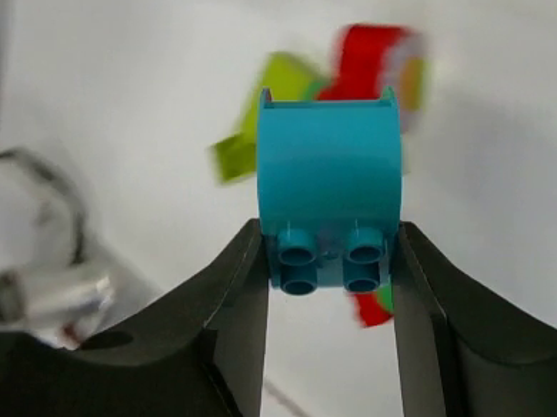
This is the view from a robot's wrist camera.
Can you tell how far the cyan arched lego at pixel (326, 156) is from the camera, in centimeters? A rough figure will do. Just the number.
13
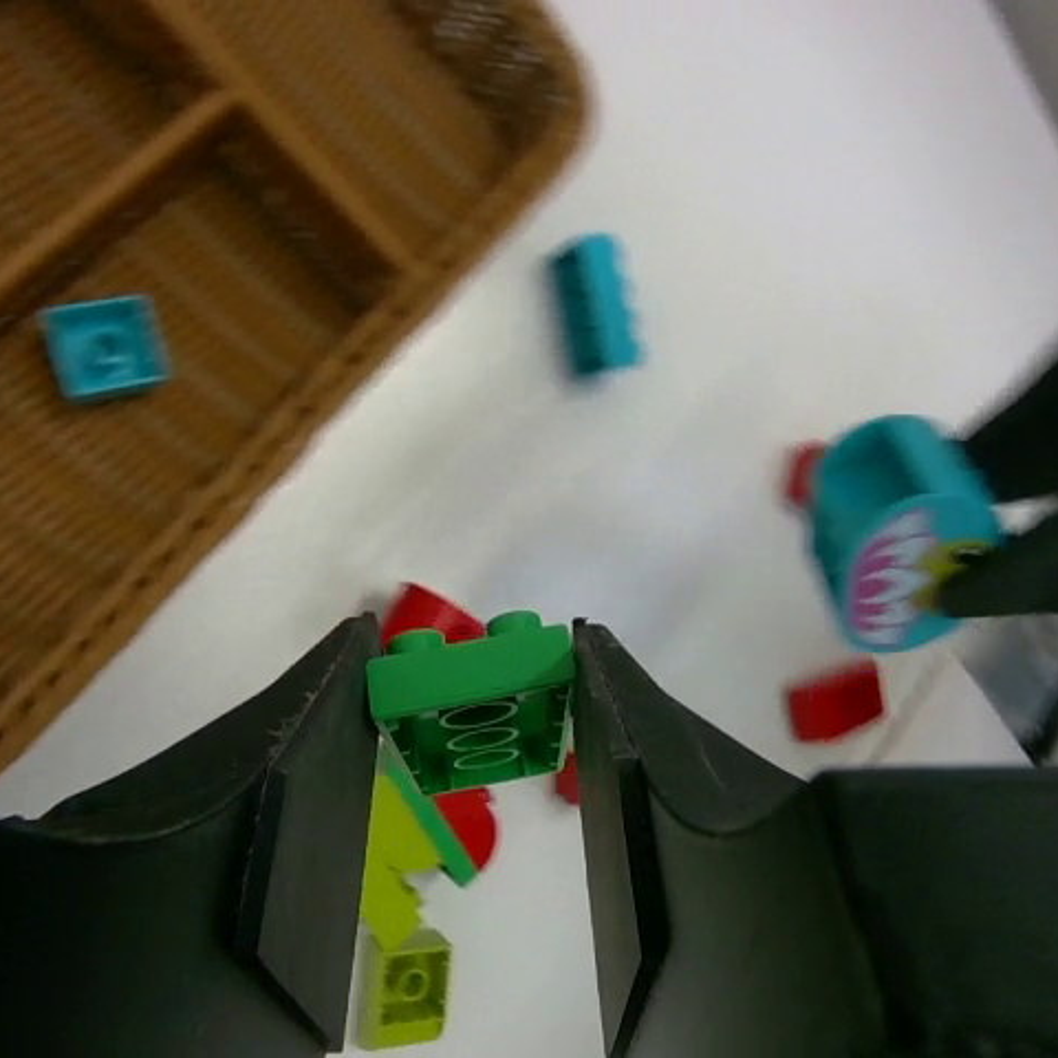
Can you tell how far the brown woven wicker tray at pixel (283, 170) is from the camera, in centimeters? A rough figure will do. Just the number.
32
